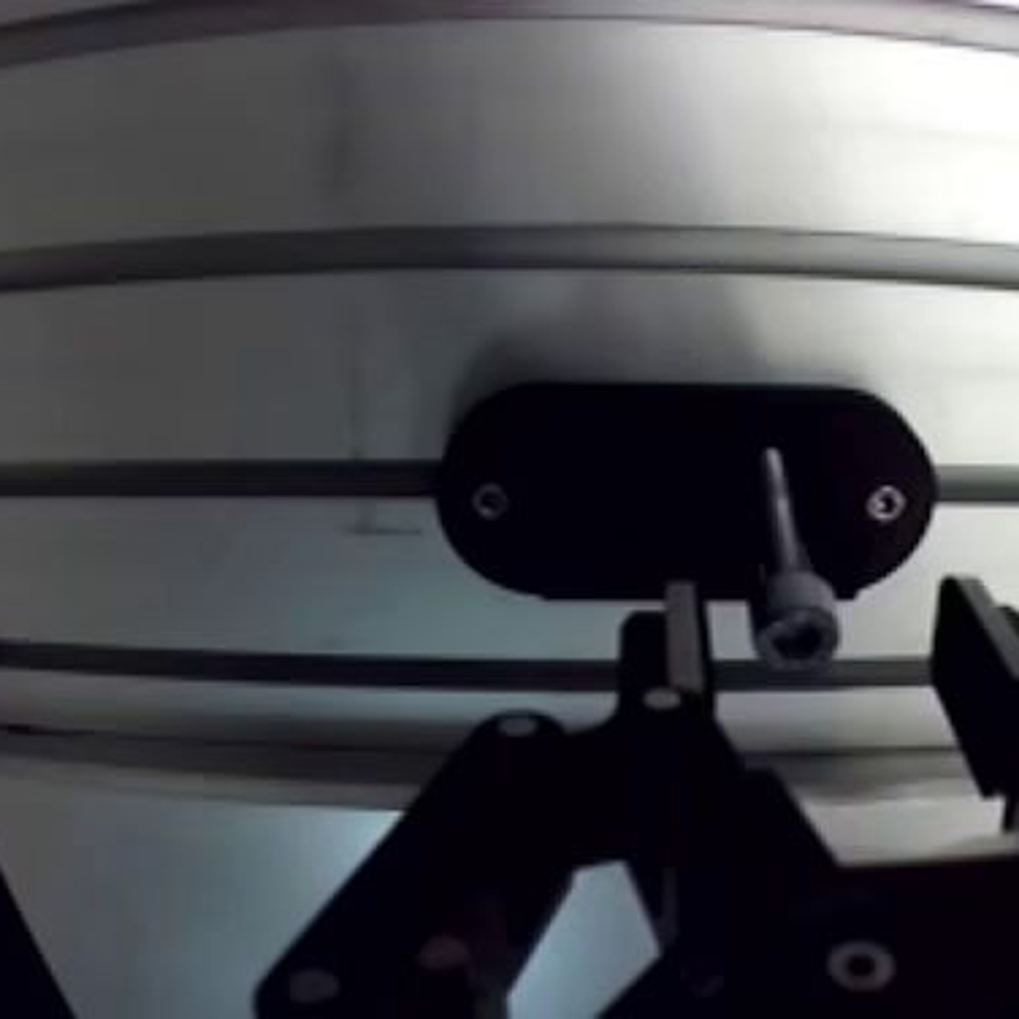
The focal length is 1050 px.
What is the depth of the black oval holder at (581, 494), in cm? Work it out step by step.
True size ≈ 10.4 cm
Opposite edges: (437, 489), (935, 498)
Size in pixels = √((935 - 437)² + (498 - 489)²) = 498 px
Distance from the camera = focal length × true size / size in pixels = 1050 × 10.4 / 498 = 21.9 cm
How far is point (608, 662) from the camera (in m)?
0.245
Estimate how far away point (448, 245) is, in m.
0.201
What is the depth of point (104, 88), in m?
0.177
